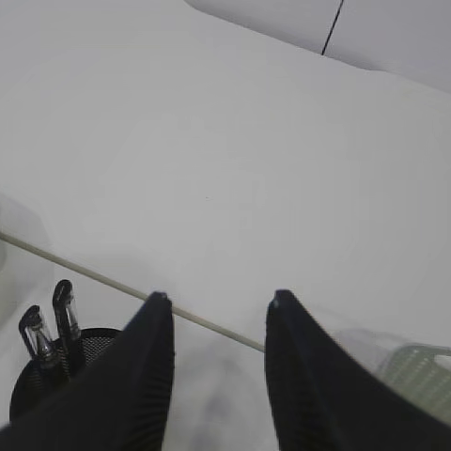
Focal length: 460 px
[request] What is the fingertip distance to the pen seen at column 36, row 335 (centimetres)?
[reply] approximately 17.4 centimetres
